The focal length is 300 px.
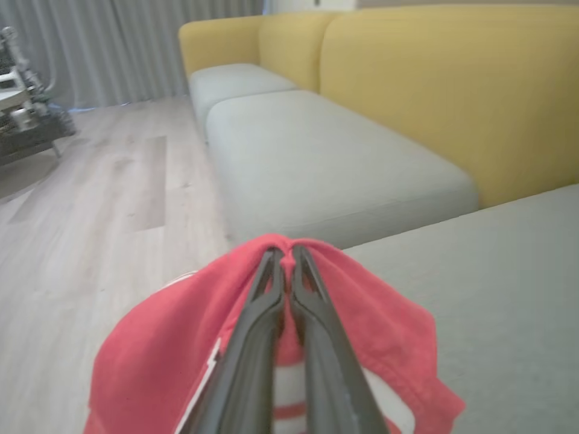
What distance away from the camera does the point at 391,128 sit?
101.8 centimetres

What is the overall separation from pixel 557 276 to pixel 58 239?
1.520 m

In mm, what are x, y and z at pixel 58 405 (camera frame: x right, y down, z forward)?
(-555, 454, 681)

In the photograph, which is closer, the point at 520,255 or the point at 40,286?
the point at 520,255

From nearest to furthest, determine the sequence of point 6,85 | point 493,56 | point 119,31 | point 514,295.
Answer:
point 514,295 < point 493,56 < point 6,85 < point 119,31

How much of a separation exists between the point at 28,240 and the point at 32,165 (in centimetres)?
93.0

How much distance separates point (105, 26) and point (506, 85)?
10.698 feet

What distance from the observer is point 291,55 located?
5.594 ft

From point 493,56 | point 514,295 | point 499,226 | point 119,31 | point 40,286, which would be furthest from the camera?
point 119,31

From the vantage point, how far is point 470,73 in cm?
70.1

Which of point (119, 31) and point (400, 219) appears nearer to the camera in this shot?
point (400, 219)

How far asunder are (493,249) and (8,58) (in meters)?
2.752

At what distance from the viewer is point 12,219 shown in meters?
1.301

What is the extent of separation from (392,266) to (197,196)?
111.7 centimetres

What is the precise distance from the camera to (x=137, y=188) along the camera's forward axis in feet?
4.822

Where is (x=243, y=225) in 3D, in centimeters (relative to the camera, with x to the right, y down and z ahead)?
(-11.1, 2.0, 71.0)

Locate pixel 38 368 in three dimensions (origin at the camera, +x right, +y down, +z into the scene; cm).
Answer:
(-67.3, 40.8, 75.9)

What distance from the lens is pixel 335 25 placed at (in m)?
1.274

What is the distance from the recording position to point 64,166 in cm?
174.8

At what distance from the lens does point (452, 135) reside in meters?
0.787

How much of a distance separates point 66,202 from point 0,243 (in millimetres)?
314

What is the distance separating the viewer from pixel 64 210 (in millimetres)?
1341
